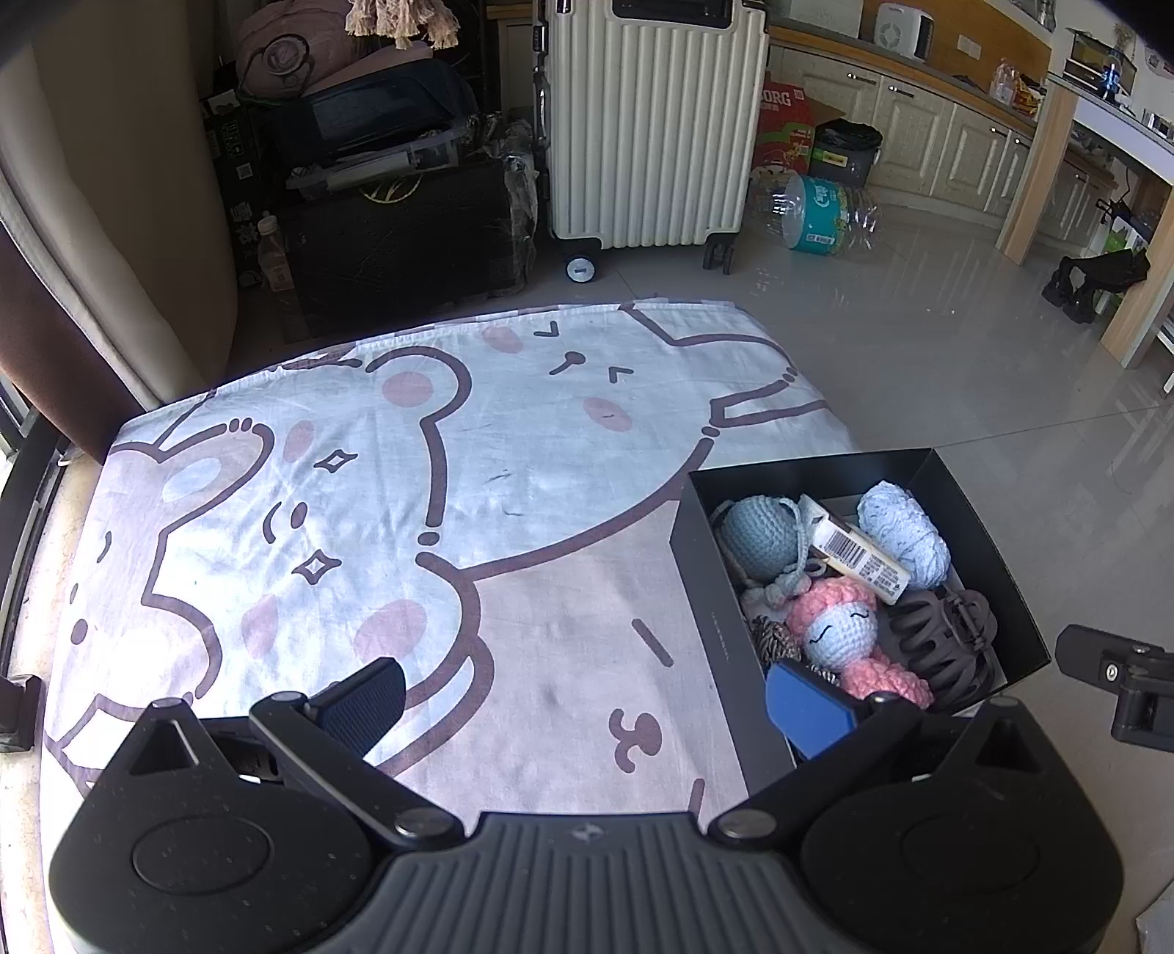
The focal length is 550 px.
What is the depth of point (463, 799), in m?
0.263
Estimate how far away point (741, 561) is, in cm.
31.0
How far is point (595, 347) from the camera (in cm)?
48.7
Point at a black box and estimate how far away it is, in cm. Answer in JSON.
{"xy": [841, 475], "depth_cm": 33.7}
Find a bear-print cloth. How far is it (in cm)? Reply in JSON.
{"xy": [458, 498], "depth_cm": 38.1}
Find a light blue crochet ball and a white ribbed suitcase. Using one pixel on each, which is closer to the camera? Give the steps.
Light blue crochet ball: pixel (756, 531), depth ≈ 30.4 cm
White ribbed suitcase: pixel (646, 100), depth ≈ 63.9 cm
Comparison: 30.4 < 63.9
Answer: light blue crochet ball
